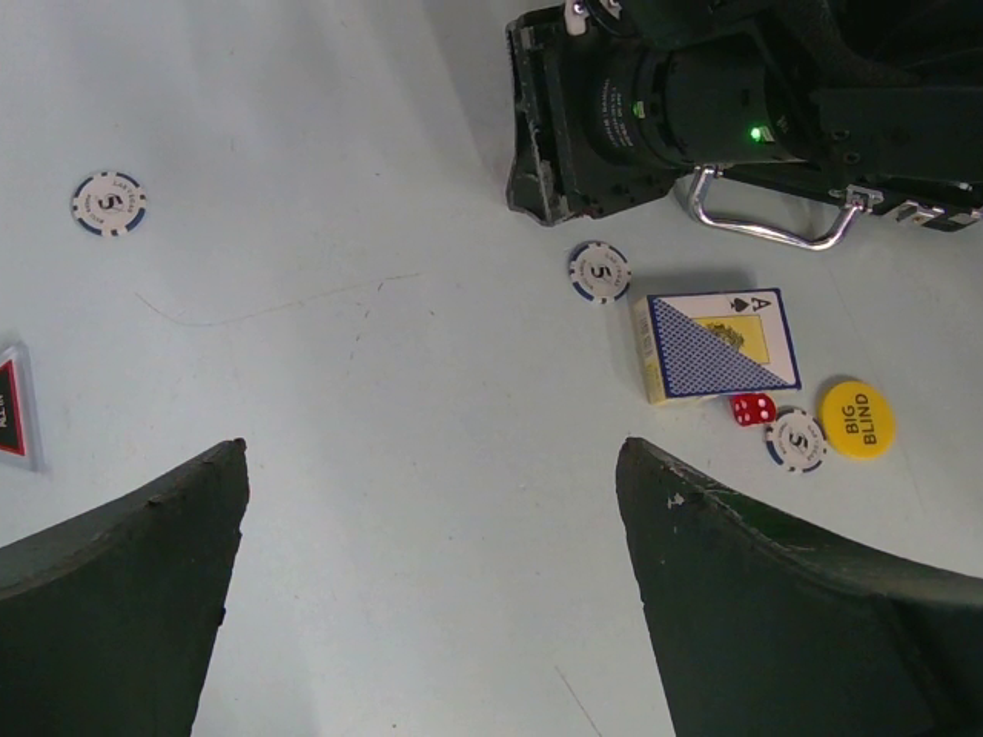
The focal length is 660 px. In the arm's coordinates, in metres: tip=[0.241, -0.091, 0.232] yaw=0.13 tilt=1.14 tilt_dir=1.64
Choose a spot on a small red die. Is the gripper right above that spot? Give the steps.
Small red die: at (750, 406)
Where the gripper would land: (380, 510)
Gap right in the picture: about 0.225 m
Gap up in the picture: about 0.062 m
Picture right, in the arm's axes = (cos(yaw), sin(yaw)) = (cos(0.13), sin(0.13)) = (0.992, 0.130)
Picture up, in the arm's axes = (-sin(yaw), cos(yaw)) = (-0.130, 0.992)
Move = gap right * picture right + gap up * picture up = 0.225 * (0.992, 0.130) + 0.062 * (-0.130, 0.992) = (0.215, 0.091) m
New position = tip + move = (0.241, -0.091) + (0.215, 0.091) = (0.456, 0.000) m
Length of the move = sqrt(0.215^2 + 0.091^2) = 0.233 m
Lined up (within 0.02 m)? 0.233 >= 0.02, so no
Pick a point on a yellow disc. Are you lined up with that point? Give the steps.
Yellow disc: at (859, 421)
Where the gripper would land: (380, 510)
Gap right in the picture: about 0.302 m
Gap up in the picture: about 0.055 m
Picture right, in the arm's axes = (cos(yaw), sin(yaw)) = (cos(0.13), sin(0.13)) = (0.992, 0.130)
Picture up, in the arm's axes = (-sin(yaw), cos(yaw)) = (-0.130, 0.992)
Move = gap right * picture right + gap up * picture up = 0.302 * (0.992, 0.130) + 0.055 * (-0.130, 0.992) = (0.292, 0.094) m
New position = tip + move = (0.241, -0.091) + (0.292, 0.094) = (0.533, 0.003) m
Length of the move = sqrt(0.292^2 + 0.094^2) = 0.307 m
Lined up (within 0.02 m)? 0.307 >= 0.02, so no
